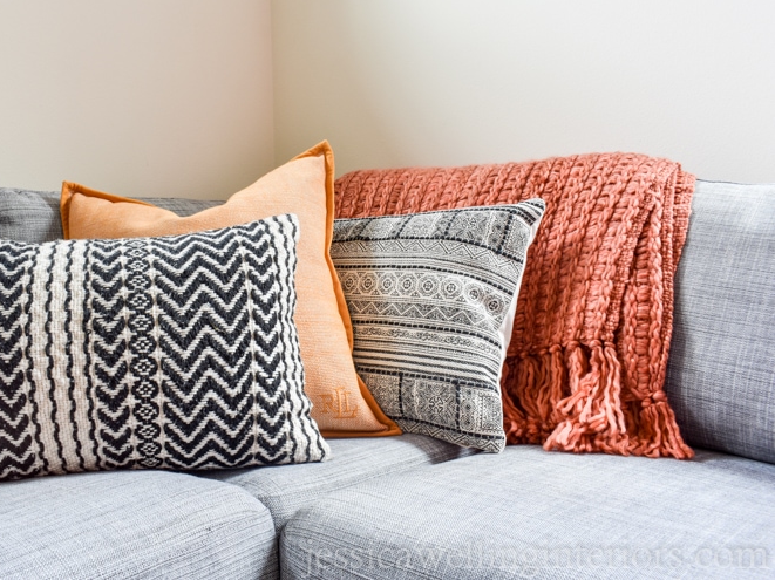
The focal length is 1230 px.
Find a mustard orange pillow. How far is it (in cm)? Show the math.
Location: (310, 275)
Endpoints: (66, 182), (399, 430)
Size in pixels = √((399 - 66)² + (430 - 182)²) = 415 px
Physical size ≈ 60.7 cm
Distance = focal length · physical size / size in pixels = 1230 · 60.7 / 415 = 179.9 cm
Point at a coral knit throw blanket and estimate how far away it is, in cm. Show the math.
Location: (575, 291)
Endpoints: (501, 164), (673, 456)
Size in pixels = √((673 - 501)² + (456 - 164)²) = 339 px
Physical size ≈ 48.0 cm
Distance = focal length · physical size / size in pixels = 1230 · 48.0 / 339 = 174.2 cm
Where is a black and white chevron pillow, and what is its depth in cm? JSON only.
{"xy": [70, 356], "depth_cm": 153.3}
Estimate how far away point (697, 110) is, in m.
1.96
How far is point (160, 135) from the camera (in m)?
2.44
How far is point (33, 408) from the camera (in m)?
1.51
